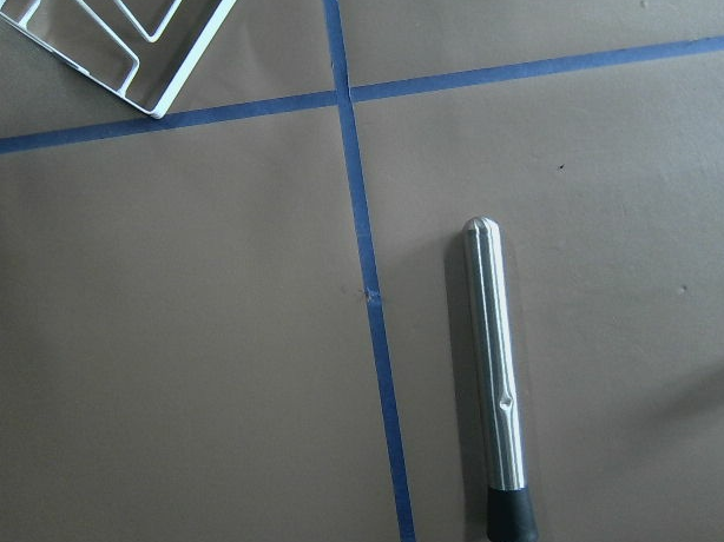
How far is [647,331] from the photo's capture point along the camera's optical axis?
1.206 feet

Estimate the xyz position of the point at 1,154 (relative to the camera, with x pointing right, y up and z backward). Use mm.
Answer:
(-239, 77, -360)

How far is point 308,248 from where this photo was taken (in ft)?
1.20

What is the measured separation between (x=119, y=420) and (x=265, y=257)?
14.6cm

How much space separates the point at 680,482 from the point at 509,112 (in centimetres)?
27.4

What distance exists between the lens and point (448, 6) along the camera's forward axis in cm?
36.3

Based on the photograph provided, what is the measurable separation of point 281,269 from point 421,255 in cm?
9.4

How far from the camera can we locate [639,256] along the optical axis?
36.7 cm

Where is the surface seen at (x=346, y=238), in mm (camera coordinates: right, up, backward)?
(-11, 22, -364)

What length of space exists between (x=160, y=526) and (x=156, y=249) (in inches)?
7.29

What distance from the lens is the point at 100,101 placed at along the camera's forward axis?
0.36 meters

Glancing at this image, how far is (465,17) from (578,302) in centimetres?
20.4

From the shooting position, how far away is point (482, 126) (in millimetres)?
364

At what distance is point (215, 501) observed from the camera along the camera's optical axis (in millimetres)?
365

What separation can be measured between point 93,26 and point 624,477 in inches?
18.22

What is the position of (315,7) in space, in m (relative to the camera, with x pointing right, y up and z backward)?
(-0.031, 0.174, -0.362)

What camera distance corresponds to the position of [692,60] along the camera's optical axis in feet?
1.20

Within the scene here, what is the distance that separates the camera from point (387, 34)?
363mm
